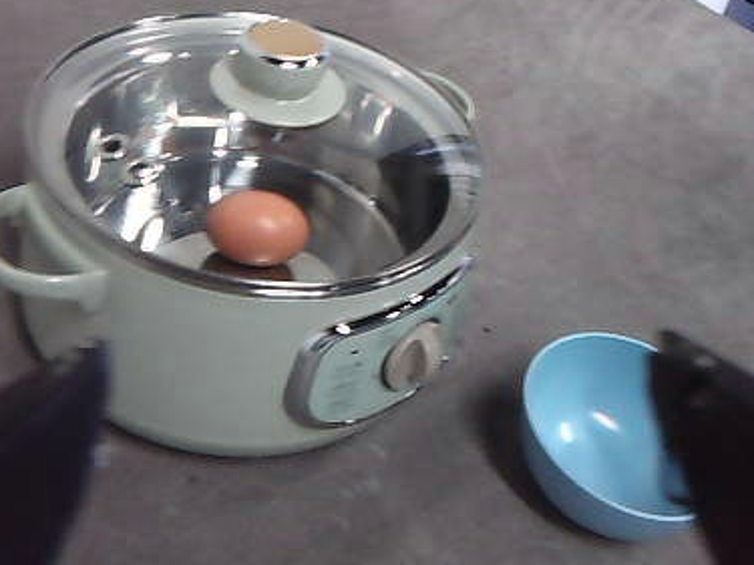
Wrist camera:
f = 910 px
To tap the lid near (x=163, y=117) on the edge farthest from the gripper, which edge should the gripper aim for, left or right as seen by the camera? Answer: left
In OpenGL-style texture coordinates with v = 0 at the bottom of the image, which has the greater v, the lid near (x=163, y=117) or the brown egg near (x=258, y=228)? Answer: the lid
